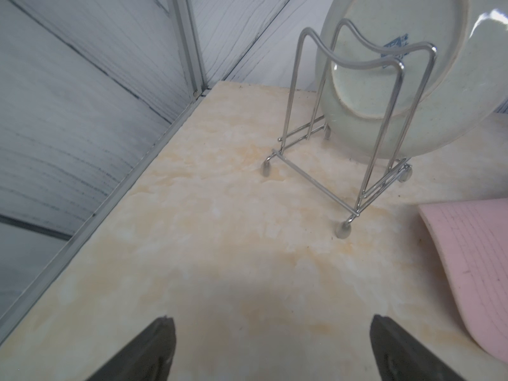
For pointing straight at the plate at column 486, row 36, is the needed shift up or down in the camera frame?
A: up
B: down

A

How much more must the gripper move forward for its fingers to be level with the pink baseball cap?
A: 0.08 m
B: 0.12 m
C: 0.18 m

A

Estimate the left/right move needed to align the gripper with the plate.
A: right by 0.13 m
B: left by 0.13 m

A

